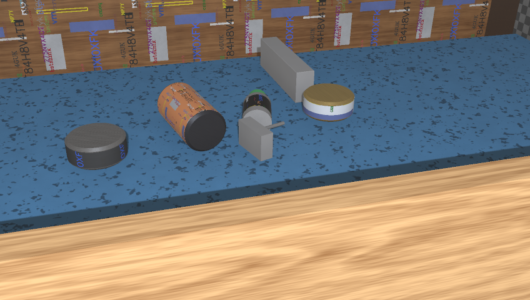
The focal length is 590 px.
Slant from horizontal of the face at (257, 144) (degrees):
90 deg
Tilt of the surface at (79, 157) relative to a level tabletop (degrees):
90 deg
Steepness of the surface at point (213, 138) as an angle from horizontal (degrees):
90 deg
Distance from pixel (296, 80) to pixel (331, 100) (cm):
8 centimeters
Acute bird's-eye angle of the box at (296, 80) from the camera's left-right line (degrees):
71 deg
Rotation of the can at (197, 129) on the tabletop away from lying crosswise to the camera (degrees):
61 deg
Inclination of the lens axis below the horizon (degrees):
30 deg
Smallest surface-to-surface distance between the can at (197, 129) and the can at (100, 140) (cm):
7 centimeters
